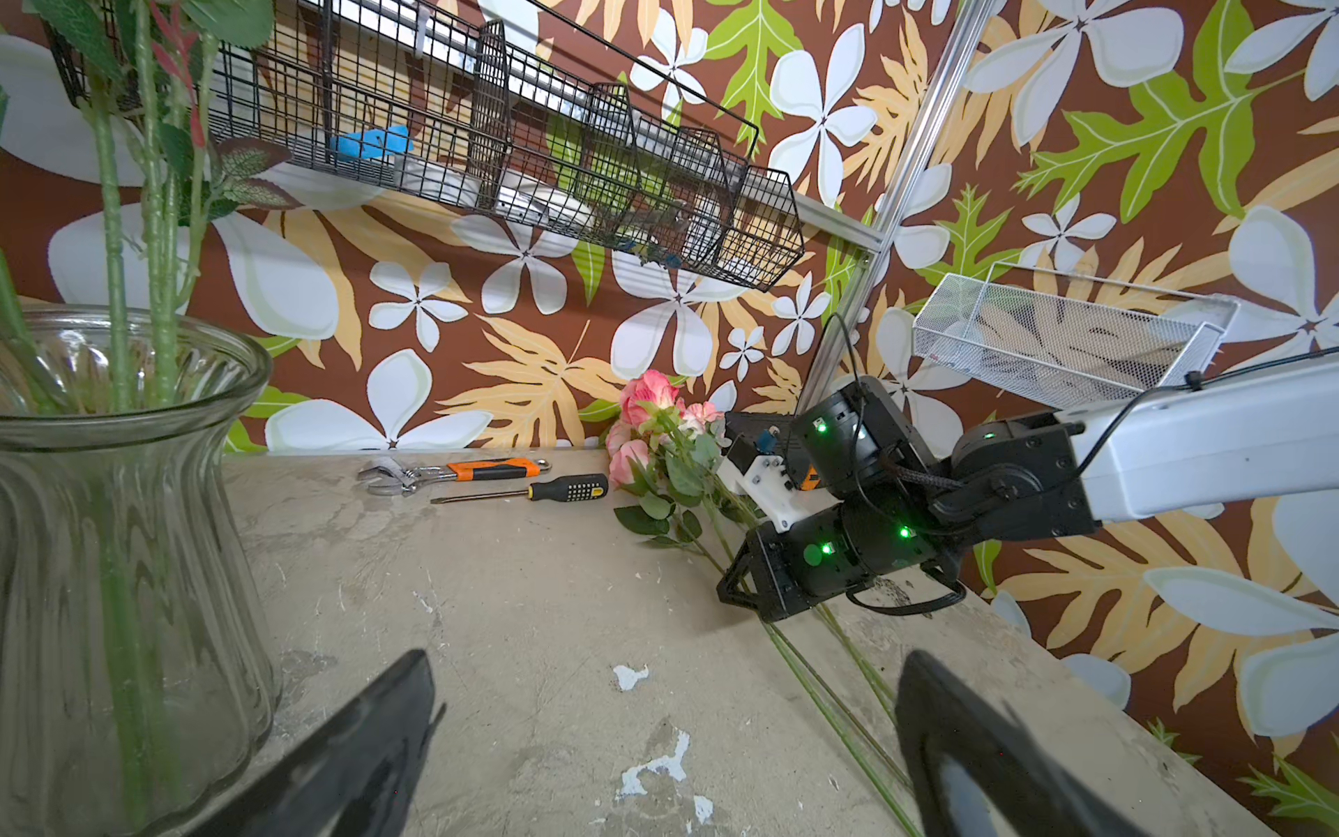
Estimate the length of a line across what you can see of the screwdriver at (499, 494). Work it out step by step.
Actual size ≈ 18.8 cm
Edge pixels: (430, 501), (607, 485)
Size in the image = √((607 − 430)² + (501 − 485)²) = 178 px
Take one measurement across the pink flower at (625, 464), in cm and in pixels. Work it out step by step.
Actual size ≈ 6.3 cm
Edge pixels: (610, 482), (645, 442)
Size in the image = √((645 − 610)² + (482 − 442)²) = 53 px
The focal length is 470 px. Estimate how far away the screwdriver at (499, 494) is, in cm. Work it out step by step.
Depth = focal length × actual size / size in the image = 470 × 18.8 / 178 = 49.6 cm
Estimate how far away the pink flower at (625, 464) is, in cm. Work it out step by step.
Depth = focal length × actual size / size in the image = 470 × 6.3 / 53 = 55.9 cm
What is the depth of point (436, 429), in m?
0.59
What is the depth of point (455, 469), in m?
0.52
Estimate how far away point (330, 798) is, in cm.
6.6
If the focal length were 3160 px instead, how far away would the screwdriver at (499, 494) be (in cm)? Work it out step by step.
Depth = focal length × actual size / size in the image = 3160 × 18.8 / 178 = 333.8 cm
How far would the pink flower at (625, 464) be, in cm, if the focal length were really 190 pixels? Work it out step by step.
Depth = focal length × actual size / size in the image = 190 × 6.3 / 53 = 22.6 cm
